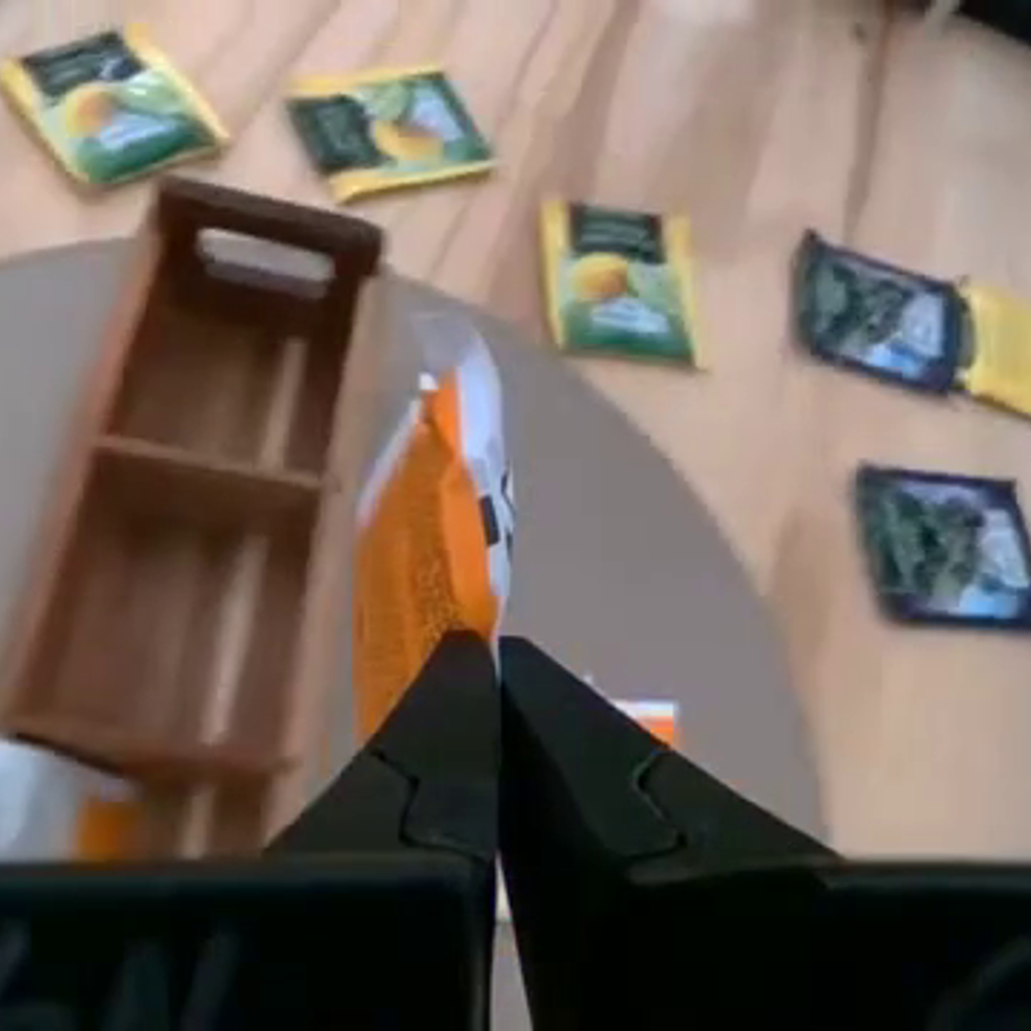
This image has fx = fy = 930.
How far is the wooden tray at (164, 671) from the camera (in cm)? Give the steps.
Real size ≈ 16.9 cm
Edges: (137, 782), (288, 203)
Size in the image = √((288 - 137)² + (782 - 203)²) = 598 px
Distance = focal length · real size / size in the image = 930 · 16.9 / 598 = 26.3 cm
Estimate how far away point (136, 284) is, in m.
0.271
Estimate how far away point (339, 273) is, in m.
0.290
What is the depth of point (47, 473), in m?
0.293
